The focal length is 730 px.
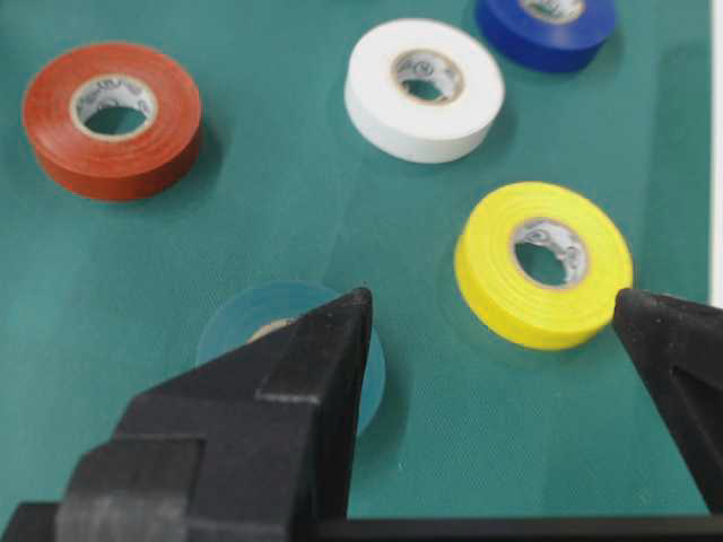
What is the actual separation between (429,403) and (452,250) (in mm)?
75

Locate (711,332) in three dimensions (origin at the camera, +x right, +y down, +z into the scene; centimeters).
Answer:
(6.1, 0.9, 12.7)

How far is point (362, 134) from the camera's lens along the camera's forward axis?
0.356m

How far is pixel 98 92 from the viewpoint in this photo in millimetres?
329

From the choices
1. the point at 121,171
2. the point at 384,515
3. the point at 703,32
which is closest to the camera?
the point at 384,515

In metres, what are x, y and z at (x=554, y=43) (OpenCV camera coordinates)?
(0.102, -0.123, 0.378)

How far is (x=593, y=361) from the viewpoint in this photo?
316 millimetres

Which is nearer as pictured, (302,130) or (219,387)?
(219,387)

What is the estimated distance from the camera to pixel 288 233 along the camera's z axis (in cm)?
32.3

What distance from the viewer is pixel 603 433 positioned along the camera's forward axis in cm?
30.1

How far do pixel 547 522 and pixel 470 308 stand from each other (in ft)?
0.806

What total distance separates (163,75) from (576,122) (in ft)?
0.682

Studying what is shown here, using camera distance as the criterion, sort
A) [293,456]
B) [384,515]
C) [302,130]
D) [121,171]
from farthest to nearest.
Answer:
1. [302,130]
2. [121,171]
3. [384,515]
4. [293,456]

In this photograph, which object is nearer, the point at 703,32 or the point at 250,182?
the point at 250,182

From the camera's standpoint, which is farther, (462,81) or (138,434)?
(462,81)

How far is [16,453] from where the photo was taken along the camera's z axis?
0.858 ft

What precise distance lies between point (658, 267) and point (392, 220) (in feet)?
0.417

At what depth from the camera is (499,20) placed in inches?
15.03

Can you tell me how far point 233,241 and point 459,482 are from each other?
0.137 metres

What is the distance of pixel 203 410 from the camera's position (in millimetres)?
87

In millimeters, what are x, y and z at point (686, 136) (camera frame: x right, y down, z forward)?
(174, -77, 388)

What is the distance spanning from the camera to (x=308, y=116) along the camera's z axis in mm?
357

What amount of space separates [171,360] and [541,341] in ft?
0.495
